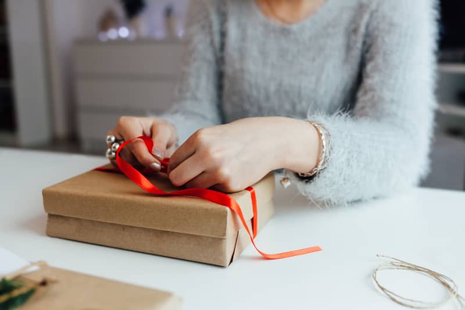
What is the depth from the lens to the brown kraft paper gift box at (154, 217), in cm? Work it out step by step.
Edges: (43, 206), (272, 214)
True size parallel to the image plane ≈ 23.7 cm
Apparent size = √((272 − 43)² + (214 − 206)²) = 229 px
Focal length ≈ 410 px
Depth = focal length × true size ÷ apparent size = 410 × 23.7 ÷ 229 = 42.4 cm
